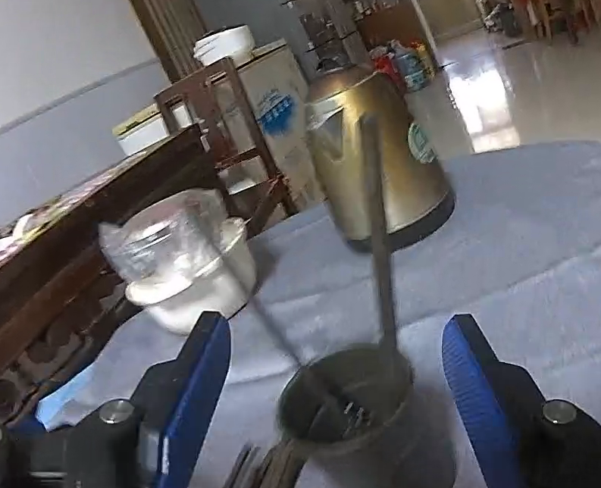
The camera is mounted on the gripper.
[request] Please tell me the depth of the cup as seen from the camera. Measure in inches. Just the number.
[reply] 8.5
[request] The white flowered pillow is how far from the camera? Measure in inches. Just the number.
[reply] Not visible.
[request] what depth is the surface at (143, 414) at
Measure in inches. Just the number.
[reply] 3.3
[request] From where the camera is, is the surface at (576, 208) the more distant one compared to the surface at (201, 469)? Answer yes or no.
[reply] Yes.
